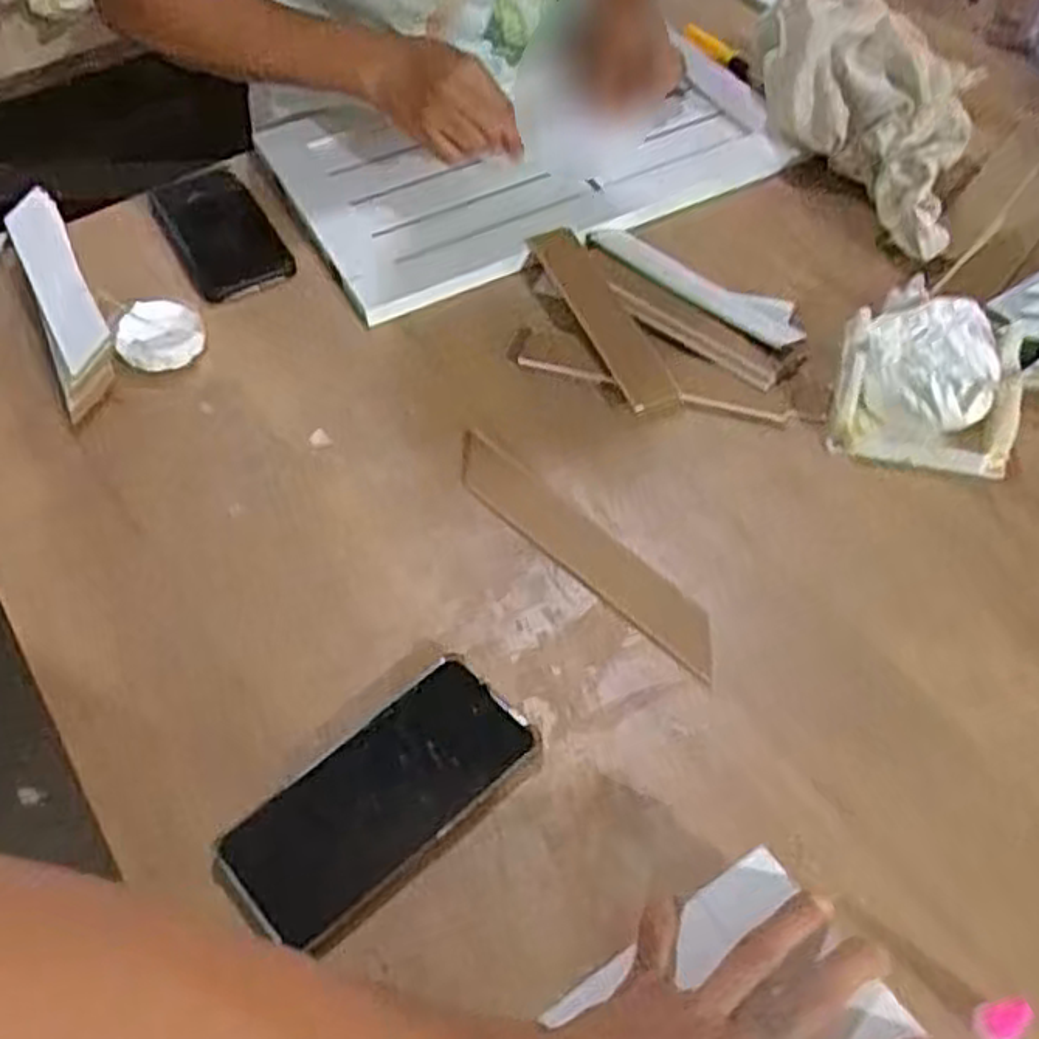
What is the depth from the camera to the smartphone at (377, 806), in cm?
52.1
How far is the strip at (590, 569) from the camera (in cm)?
62.9
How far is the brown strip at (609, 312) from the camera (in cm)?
74.6
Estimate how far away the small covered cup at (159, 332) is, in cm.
74.9
